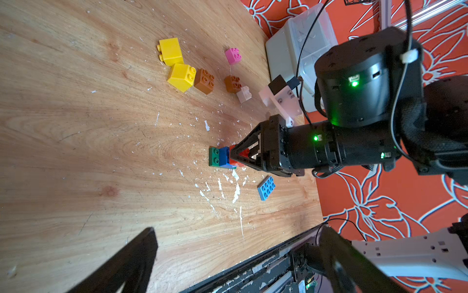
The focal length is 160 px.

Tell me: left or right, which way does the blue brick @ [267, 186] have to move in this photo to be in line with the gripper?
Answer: left
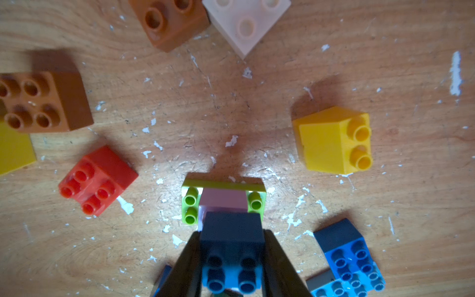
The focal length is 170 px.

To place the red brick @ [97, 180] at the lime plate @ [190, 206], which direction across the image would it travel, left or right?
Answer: right
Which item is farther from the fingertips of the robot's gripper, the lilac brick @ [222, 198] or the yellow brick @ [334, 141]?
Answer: the yellow brick
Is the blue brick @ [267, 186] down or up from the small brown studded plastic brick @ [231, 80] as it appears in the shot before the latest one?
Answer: down
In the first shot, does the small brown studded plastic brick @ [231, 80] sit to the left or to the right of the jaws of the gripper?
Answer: left
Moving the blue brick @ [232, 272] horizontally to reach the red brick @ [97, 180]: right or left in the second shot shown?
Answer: left
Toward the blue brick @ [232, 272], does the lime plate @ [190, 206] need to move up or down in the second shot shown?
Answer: down
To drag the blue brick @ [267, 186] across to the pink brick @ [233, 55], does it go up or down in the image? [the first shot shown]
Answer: up
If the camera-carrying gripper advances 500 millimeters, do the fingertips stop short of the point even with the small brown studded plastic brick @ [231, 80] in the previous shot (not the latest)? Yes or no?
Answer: no
